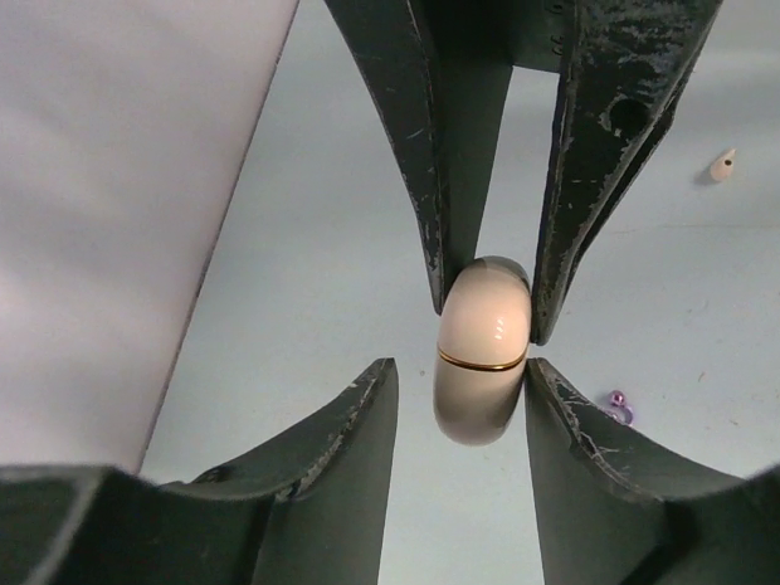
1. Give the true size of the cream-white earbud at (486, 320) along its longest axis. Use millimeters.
49 millimeters
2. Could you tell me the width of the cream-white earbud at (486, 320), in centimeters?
2.2 centimeters
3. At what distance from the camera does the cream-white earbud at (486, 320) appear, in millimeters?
129 millimeters
